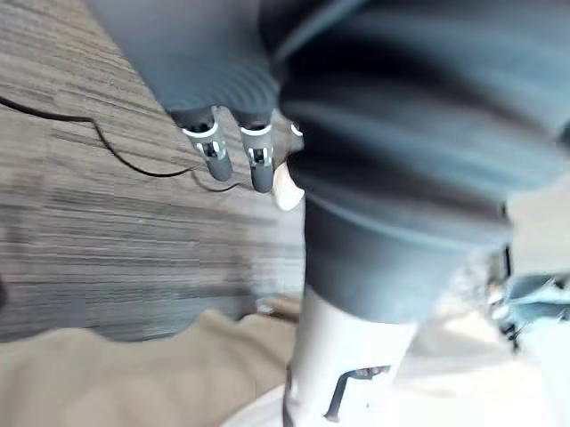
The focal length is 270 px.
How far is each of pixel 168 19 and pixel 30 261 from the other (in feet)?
1.86

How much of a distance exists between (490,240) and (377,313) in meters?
0.04

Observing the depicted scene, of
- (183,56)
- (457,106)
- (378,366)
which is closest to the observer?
(457,106)

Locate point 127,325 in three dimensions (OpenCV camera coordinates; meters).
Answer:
(-0.312, 0.196, 0.511)

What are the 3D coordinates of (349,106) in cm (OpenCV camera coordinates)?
(1.1, -2.3, 5.3)

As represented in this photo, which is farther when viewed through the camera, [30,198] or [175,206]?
[175,206]

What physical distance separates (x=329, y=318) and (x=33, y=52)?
27.43 inches

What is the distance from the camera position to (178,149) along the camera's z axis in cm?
61.4

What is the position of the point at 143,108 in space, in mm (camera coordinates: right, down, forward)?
(-320, -246, 581)

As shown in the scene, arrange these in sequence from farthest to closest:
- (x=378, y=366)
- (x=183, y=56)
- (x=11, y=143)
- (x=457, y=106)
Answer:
(x=11, y=143), (x=378, y=366), (x=183, y=56), (x=457, y=106)

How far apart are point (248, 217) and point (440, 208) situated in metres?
0.66

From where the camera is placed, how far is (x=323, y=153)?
0.215ft

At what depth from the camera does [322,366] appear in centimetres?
10.1

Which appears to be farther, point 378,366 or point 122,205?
point 122,205

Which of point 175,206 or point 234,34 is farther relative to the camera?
point 175,206

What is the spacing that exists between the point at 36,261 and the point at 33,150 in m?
0.19

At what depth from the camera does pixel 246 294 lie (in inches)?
26.40

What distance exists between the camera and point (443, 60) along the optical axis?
45mm

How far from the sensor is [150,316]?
0.54 m

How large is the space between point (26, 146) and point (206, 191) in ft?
1.04

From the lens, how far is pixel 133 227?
0.54 meters

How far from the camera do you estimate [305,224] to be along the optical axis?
8.5 centimetres

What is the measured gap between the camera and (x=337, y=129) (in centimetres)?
5.7
